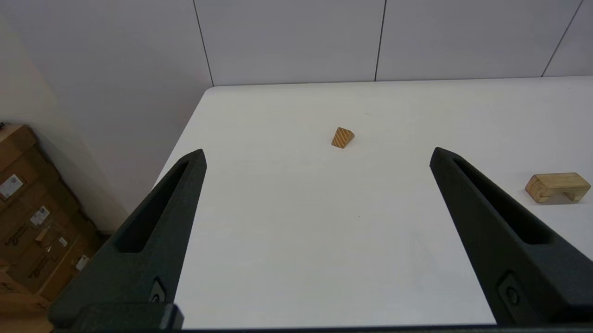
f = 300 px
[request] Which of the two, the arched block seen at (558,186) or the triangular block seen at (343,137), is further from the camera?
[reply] the triangular block
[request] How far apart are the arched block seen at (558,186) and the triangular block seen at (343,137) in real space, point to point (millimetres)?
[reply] 314mm
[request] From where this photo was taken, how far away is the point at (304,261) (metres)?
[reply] 0.364m
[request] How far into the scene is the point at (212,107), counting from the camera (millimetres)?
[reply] 652mm
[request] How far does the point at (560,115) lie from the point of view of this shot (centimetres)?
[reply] 60.0cm
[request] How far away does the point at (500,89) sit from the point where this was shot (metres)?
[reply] 0.687m
